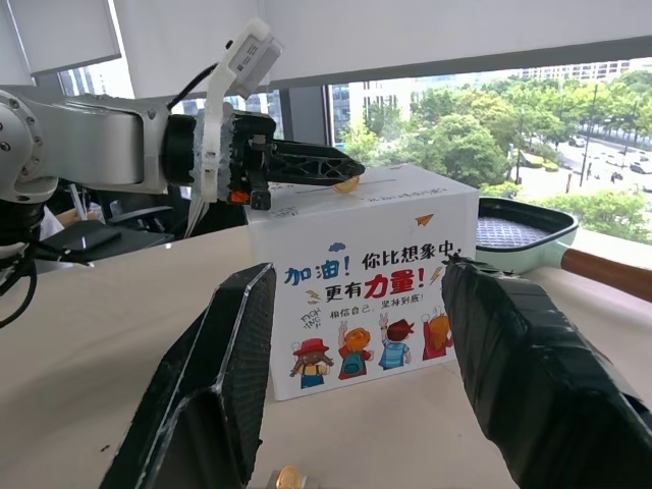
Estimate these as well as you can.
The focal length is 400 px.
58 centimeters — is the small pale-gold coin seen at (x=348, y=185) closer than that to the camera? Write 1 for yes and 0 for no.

1

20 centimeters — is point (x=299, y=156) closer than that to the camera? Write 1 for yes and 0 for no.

0

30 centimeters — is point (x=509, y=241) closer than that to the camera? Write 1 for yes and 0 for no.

0

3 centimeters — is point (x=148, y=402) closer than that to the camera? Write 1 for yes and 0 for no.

0

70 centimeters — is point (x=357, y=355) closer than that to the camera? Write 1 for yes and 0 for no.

1

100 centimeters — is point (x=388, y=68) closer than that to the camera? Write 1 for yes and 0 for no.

1

